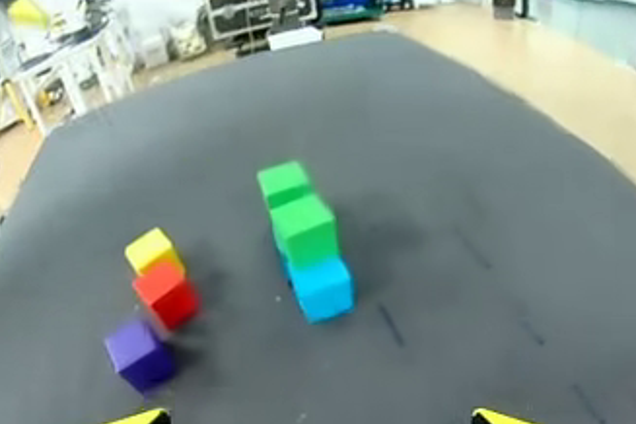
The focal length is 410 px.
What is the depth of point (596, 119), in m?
1.872
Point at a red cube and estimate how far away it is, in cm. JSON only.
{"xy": [164, 290], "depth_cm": 24.8}
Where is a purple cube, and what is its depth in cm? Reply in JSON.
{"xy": [142, 358], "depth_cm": 21.6}
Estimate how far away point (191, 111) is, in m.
0.513
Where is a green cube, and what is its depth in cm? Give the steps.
Pixel: (304, 222)
Edge pixels: (296, 200), (317, 263)
Span in pixels = sqrt((317 - 296)^2 + (263 - 200)^2) = 66 px
Actual span: about 3.9 cm
Distance from the camera = focal length * actual span / span in pixels = 410 * 3.9 / 66 = 24.2 cm
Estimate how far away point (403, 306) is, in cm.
25.9
